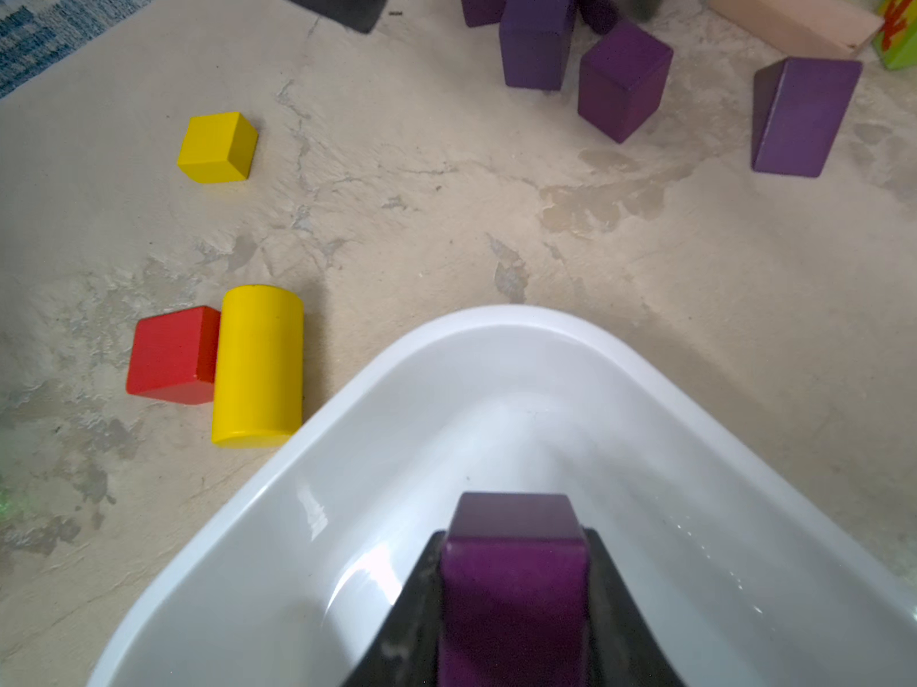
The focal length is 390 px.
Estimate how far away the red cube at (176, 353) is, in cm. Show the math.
Physical size ≈ 3.3 cm
Opposite edges: (132, 349), (216, 357)
Apparent size = √((216 - 132)² + (357 - 349)²) = 84 px
Distance from the camera = focal length × physical size / apparent size = 390 × 3.3 / 84 = 15.3 cm
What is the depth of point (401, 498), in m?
0.150
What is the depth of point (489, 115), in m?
0.205
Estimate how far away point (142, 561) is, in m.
0.159
